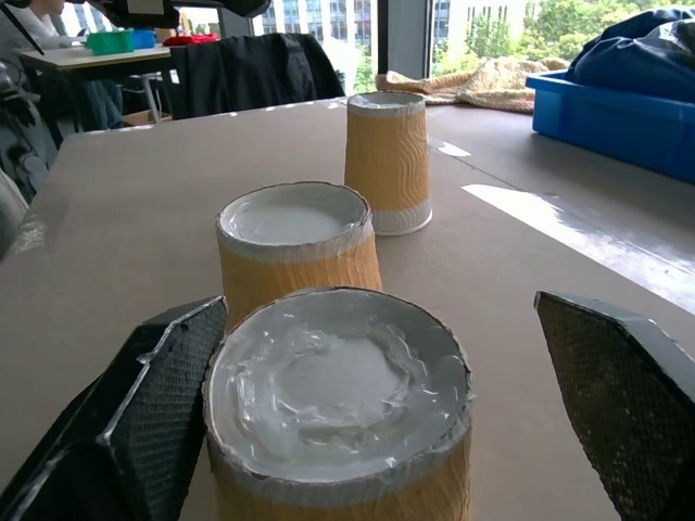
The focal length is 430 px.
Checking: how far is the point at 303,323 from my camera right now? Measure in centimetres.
The depth is 10.0 cm.
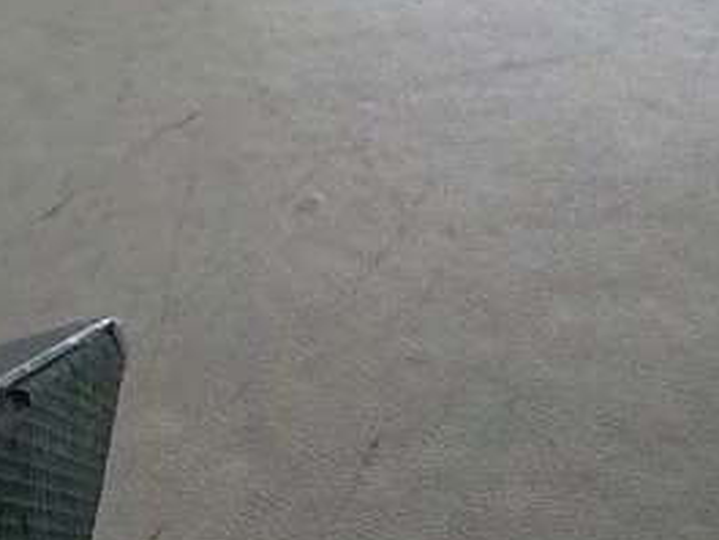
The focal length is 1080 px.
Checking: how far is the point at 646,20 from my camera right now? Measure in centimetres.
The depth is 19.2 cm.
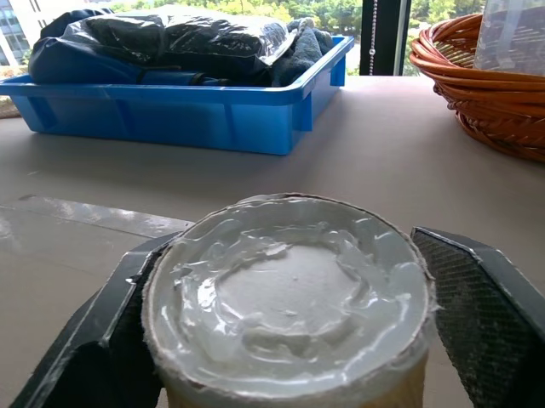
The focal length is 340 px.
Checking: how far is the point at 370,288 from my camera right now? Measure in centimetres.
The depth is 6.6 cm.
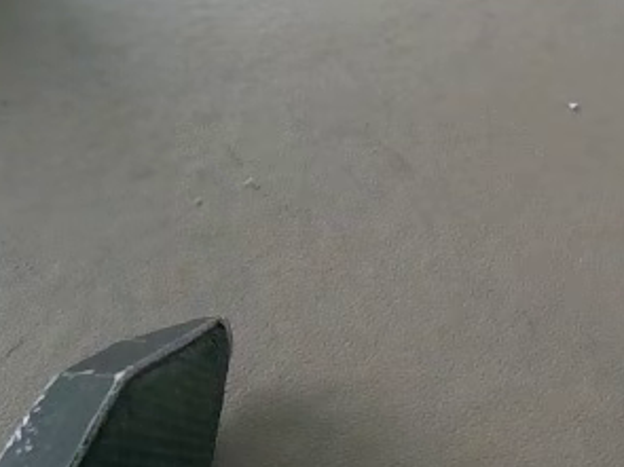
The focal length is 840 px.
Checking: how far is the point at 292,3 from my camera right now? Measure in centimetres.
The depth is 17.3 cm.
